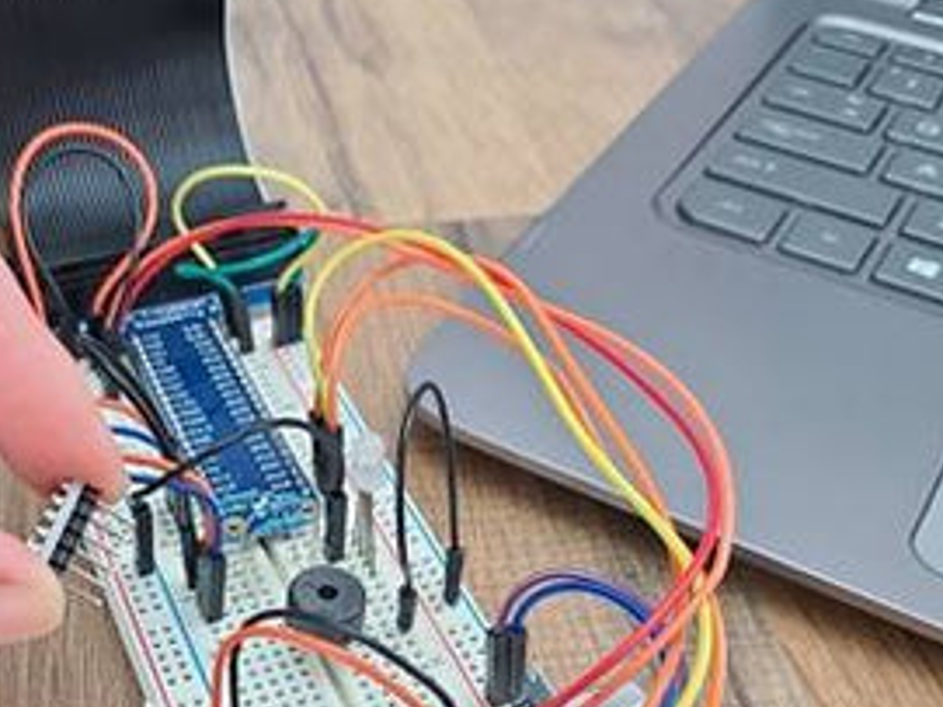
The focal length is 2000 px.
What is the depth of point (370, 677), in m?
0.35
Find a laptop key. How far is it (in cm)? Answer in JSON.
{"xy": [805, 182], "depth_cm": 41.2}
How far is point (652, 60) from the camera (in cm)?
49.8
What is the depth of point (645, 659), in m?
0.31
